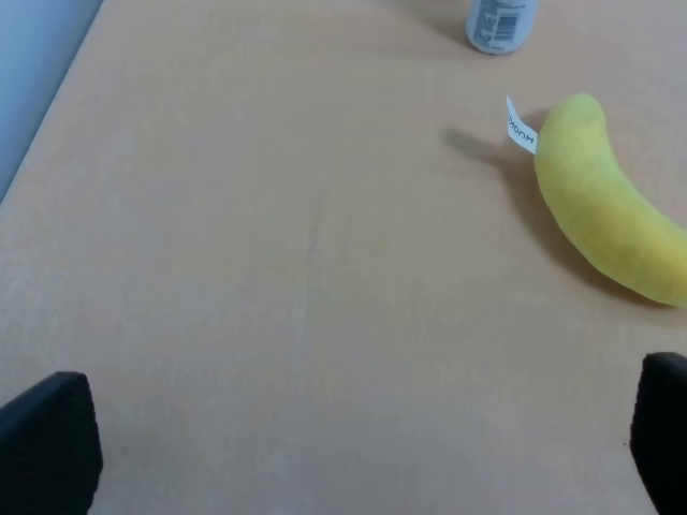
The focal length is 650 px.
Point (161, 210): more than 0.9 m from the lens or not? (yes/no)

No.

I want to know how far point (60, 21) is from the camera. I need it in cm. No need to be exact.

Around 51 cm.

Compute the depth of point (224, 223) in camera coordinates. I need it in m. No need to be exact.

Around 0.42 m.

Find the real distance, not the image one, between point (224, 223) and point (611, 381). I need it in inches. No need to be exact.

Around 10 in.

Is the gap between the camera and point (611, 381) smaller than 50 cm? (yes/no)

Yes.

